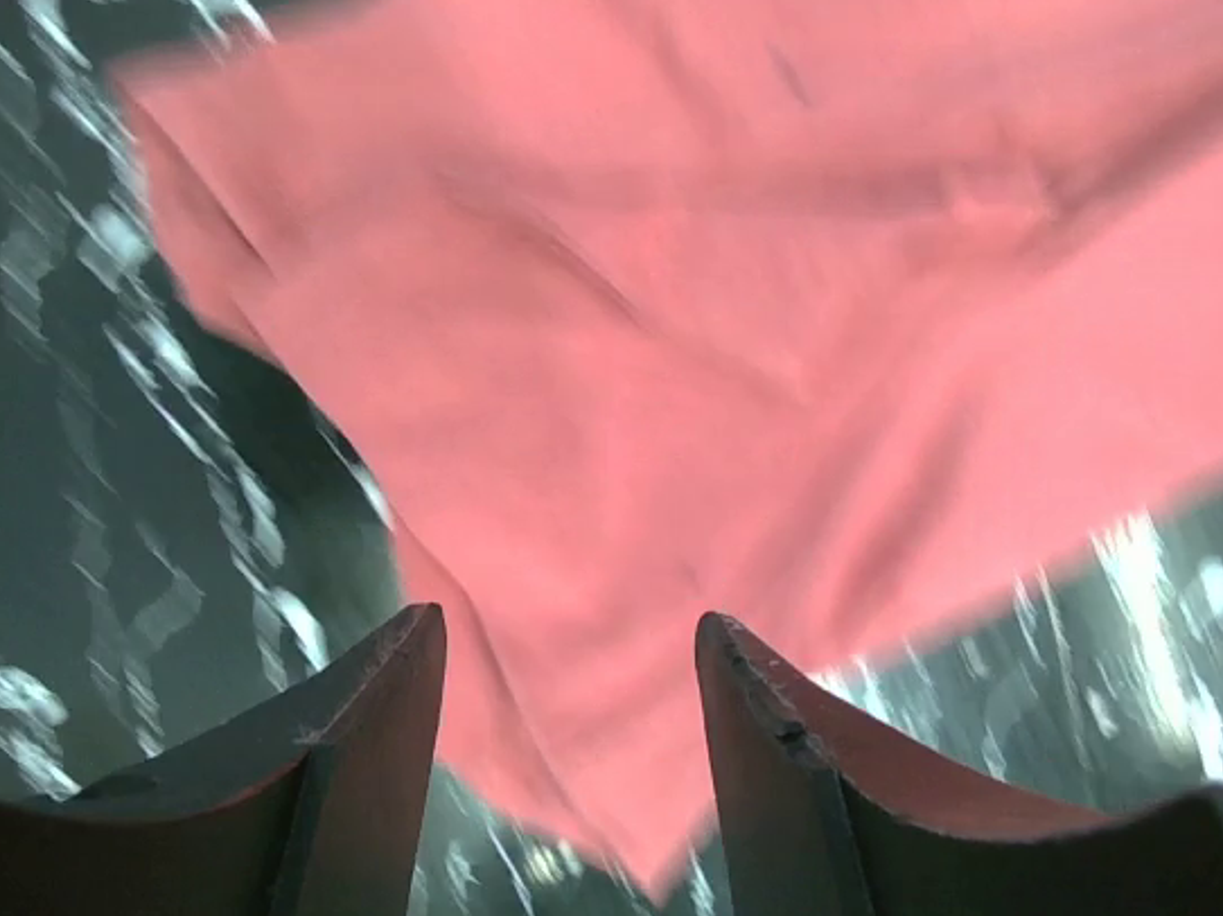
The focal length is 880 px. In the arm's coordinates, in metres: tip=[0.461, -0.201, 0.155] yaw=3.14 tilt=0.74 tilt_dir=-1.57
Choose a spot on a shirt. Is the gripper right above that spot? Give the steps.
Shirt: at (759, 307)
Spot straight below the gripper: (574, 524)
Gap right in the picture: about 0.056 m
Gap up in the picture: about 0.068 m
Picture right, in the arm's axes = (cos(yaw), sin(yaw)) = (cos(3.14), sin(3.14)) = (-1.000, 0.002)
Picture up, in the arm's axes = (-sin(yaw), cos(yaw)) = (-0.002, -1.000)
Move = gap right * picture right + gap up * picture up = 0.056 * (-1.000, 0.002) + 0.068 * (-0.002, -1.000) = (-0.056, -0.068) m
Goal = tip + move = (0.461, -0.201) + (-0.056, -0.068) = (0.405, -0.269) m
Distance to move = sqrt((-0.056)^2 + (-0.068)^2) = 0.088 m
Lined up (within 0.02 m)? 0.088 >= 0.02, so no
